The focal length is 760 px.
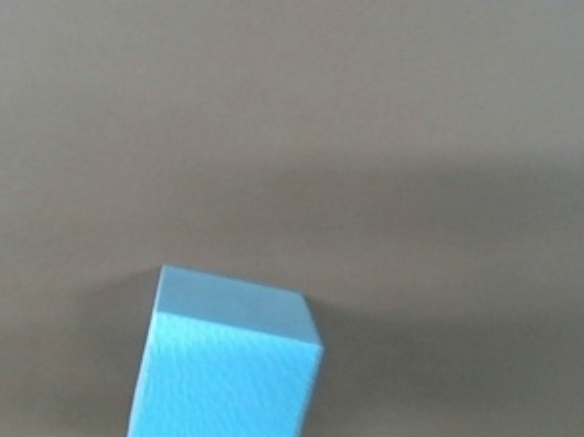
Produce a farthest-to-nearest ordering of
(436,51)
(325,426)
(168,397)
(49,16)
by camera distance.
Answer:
(325,426) → (436,51) → (49,16) → (168,397)

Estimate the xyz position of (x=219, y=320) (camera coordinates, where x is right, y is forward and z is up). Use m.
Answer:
(-0.025, 0.262, -0.035)

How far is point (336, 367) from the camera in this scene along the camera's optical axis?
12.98 inches

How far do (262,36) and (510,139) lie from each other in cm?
11.1

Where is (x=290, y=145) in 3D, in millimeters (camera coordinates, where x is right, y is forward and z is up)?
(-1, 307, 30)

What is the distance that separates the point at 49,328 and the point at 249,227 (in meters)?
0.09

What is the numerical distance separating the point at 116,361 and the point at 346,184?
0.400ft

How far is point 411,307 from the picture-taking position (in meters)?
0.33

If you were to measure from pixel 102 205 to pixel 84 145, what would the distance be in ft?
0.08

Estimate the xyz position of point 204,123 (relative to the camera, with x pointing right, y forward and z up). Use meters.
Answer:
(-0.035, 0.301, 0.038)

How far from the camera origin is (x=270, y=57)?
0.979ft

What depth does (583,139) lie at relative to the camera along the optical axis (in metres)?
0.32

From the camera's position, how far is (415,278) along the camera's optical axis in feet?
1.07

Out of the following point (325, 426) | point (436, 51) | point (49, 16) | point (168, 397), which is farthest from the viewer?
point (325, 426)

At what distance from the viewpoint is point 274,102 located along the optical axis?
0.30 meters

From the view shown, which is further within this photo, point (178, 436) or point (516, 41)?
point (516, 41)

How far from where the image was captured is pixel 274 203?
0.31 meters

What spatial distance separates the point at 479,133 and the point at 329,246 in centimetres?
7.7

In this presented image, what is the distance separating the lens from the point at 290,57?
0.30m

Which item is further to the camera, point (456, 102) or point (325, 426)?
point (325, 426)

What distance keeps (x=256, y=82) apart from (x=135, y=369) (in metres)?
0.13

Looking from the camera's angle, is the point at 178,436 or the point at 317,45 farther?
the point at 317,45

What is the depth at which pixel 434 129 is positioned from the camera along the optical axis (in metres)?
0.31
